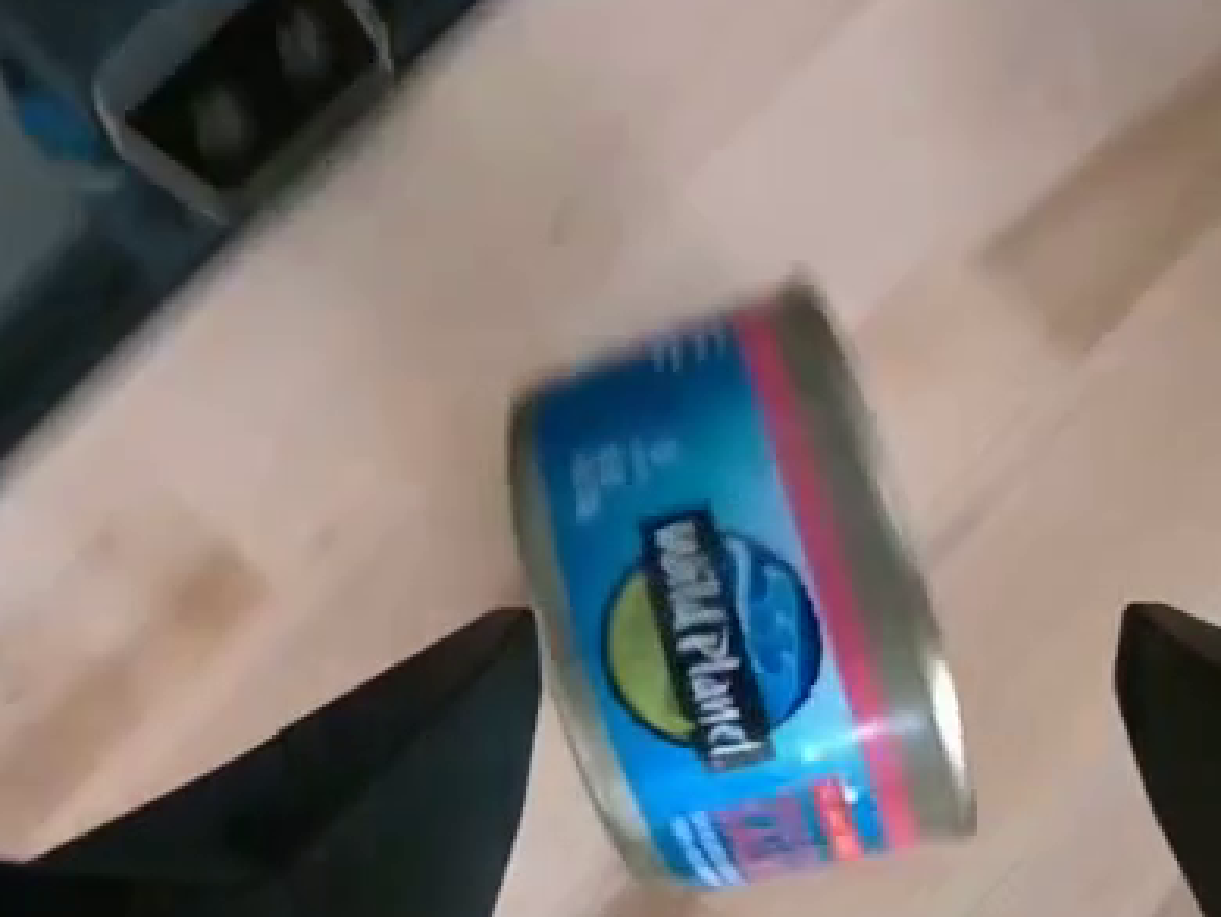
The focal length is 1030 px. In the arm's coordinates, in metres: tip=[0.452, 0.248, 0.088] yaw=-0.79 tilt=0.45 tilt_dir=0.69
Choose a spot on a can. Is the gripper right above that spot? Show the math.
Can: at (737, 624)
Spot straight below the gripper: (840, 647)
Error right in the picture ≈ -0.012 m
Error up in the picture ≈ 0.002 m
Picture right, in the arm's axes = (cos(yaw), sin(yaw)) = (cos(-0.79), sin(-0.79)) = (0.704, -0.710)
Picture up, in the arm's axes = (-sin(yaw), cos(yaw)) = (0.710, 0.704)
Move = error right · picture right + error up · picture up = -0.012 · (0.704, -0.710) + 0.002 · (0.710, 0.704) = (-0.007, 0.010) m
New position = tip + move = (0.452, 0.248) + (-0.007, 0.010) = (0.445, 0.258) m
Length of the move = √((-0.007)² + 0.010²) = 0.012 m
Lined up (within 0.02 m)? 0.012 < 0.02, so yes
